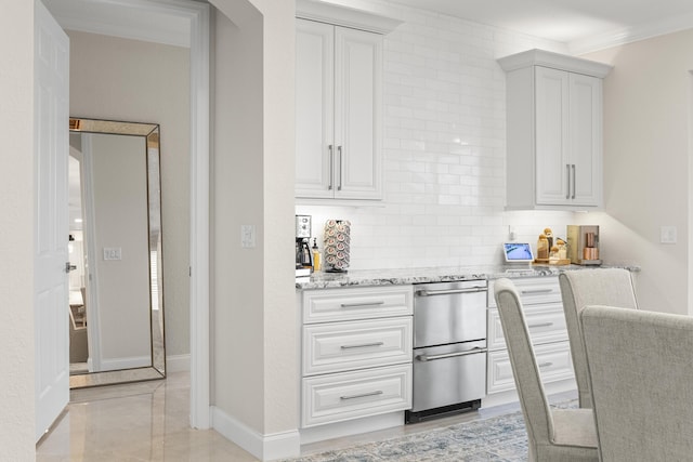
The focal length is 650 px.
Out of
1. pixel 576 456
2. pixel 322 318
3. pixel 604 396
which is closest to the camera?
pixel 604 396

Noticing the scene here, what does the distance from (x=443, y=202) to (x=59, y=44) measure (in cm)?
274

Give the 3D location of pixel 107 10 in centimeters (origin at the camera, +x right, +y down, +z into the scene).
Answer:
(-175, -162, 476)

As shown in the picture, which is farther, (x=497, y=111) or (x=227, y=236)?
(x=497, y=111)

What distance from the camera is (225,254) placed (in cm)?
369

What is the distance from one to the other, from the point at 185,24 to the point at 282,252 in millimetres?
2633

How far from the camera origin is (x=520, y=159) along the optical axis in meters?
4.99

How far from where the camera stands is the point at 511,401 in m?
4.39

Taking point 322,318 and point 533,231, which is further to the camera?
point 533,231

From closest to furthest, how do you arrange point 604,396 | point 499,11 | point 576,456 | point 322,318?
point 604,396 < point 576,456 < point 322,318 < point 499,11

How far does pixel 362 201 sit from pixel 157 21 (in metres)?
2.33

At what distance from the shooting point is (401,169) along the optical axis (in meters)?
4.56

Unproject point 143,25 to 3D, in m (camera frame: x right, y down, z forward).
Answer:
(-1.60, -1.62, 5.12)

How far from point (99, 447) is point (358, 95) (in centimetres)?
251

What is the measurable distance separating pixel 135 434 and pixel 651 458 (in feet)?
10.2

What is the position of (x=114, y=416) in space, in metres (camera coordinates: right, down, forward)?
(-1.47, 1.17, 4.11)

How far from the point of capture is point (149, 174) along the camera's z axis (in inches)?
209

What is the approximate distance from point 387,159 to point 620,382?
3271 millimetres

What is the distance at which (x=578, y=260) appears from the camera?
5.23 m

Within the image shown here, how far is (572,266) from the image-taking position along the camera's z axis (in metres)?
4.94

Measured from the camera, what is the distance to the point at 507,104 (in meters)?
5.08

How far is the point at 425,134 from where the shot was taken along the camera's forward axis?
467 cm
